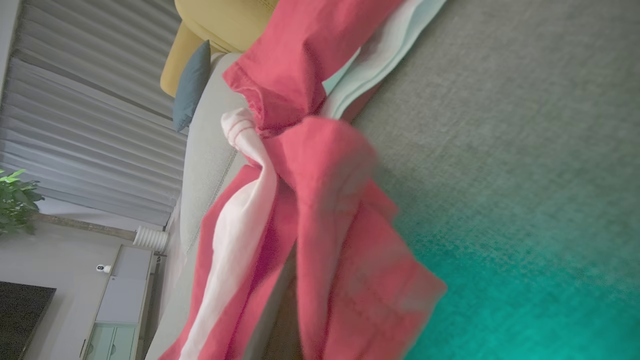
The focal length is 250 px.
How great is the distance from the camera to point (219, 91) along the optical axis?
2.640 ft

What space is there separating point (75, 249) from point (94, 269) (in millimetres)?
351

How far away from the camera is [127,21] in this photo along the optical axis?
2621mm

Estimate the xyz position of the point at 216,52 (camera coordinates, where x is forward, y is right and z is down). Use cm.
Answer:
(155.0, -66.5, -94.1)

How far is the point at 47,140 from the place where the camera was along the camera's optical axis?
2.81 meters

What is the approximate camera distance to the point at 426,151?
0.327 ft

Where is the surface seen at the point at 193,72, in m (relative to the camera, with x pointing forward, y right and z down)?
(1.431, -0.749, -0.751)

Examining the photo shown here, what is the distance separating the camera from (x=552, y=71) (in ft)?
0.24

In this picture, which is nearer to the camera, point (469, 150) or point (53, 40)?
point (469, 150)

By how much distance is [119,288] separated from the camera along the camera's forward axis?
2.27 metres

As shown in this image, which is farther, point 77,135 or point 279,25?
point 77,135

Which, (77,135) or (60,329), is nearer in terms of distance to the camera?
(60,329)

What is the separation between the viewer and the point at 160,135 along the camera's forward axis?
3.26 metres

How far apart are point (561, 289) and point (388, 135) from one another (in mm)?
82

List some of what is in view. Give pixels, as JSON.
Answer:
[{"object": "red fabric", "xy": [320, 199]}]

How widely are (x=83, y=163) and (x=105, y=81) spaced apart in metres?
1.09

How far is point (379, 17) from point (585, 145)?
9.9 centimetres

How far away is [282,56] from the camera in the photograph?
0.475 feet
